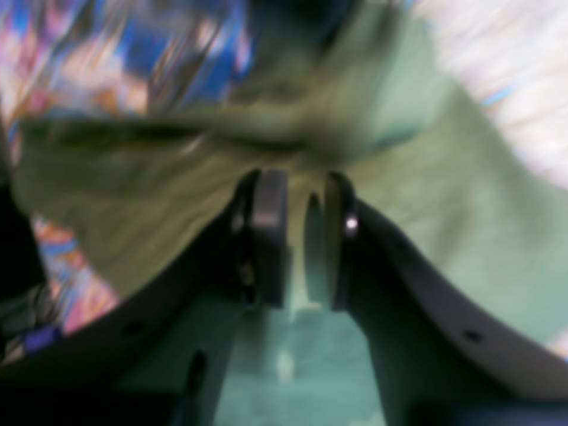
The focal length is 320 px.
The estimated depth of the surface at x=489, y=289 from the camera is 16.5 centimetres.
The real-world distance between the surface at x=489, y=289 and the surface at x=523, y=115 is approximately 10.7 centimetres.
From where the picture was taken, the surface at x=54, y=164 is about 17.7 centimetres away.
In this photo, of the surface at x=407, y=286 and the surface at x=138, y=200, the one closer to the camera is the surface at x=407, y=286.
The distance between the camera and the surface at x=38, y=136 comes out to 18.3 centimetres.
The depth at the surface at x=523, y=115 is 18.6 centimetres.
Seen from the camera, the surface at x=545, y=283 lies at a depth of 16.6 centimetres.
